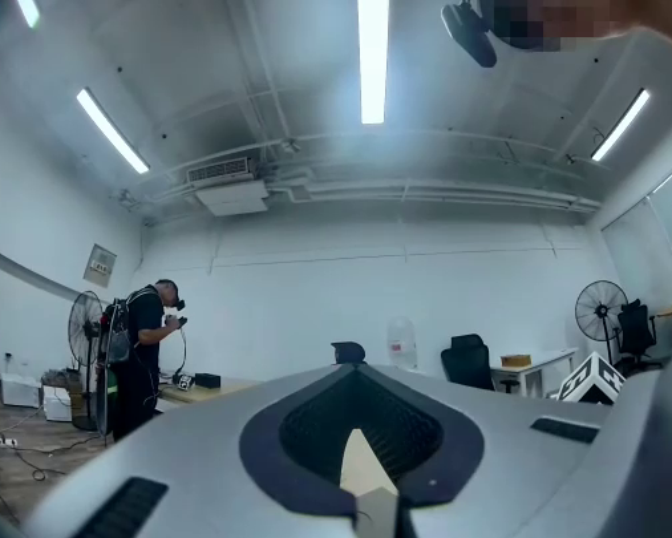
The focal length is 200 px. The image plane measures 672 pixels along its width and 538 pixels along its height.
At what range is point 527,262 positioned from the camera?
82.58 inches

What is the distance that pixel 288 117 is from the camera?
2.053 meters

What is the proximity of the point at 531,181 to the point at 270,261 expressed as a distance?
450.8cm

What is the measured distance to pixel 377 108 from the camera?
1.327 m

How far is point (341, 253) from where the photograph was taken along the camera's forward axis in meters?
2.497

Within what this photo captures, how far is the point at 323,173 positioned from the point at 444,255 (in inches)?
75.66

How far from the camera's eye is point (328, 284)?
2375 mm

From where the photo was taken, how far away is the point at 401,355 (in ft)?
5.805

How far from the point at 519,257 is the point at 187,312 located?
4.731 meters

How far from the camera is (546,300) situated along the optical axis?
1871mm

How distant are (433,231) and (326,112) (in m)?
2.027

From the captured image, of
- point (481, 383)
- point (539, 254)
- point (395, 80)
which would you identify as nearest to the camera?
point (481, 383)

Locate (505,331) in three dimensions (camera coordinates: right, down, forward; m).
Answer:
(2.010, 0.775, 1.852)

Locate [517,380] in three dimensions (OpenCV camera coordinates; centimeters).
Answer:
(160.0, 103.7, 123.9)

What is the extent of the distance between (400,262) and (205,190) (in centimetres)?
263.3

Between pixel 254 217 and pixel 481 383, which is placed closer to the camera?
pixel 481 383

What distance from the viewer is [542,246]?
2142mm

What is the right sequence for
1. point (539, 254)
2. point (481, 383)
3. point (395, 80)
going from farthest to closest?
point (539, 254)
point (395, 80)
point (481, 383)

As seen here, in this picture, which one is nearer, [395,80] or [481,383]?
[481,383]

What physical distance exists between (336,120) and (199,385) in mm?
3112

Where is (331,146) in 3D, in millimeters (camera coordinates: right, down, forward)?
(-92, -1629, 2426)

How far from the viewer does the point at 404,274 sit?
2.286m

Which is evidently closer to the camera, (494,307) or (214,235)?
(494,307)
